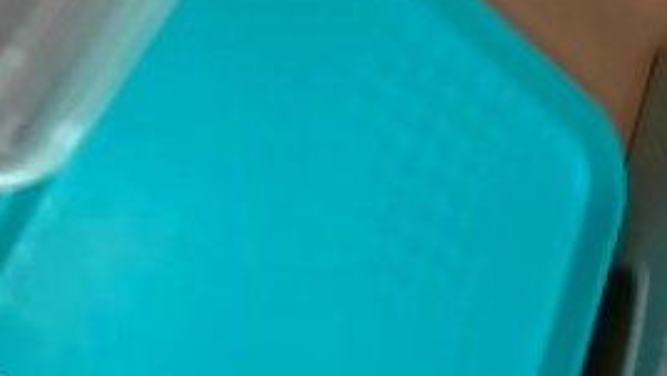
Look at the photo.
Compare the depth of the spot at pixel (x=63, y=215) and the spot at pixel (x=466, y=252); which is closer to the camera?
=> the spot at pixel (x=63, y=215)
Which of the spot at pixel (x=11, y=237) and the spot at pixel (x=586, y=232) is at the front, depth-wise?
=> the spot at pixel (x=11, y=237)
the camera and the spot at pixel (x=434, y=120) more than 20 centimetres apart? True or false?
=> true
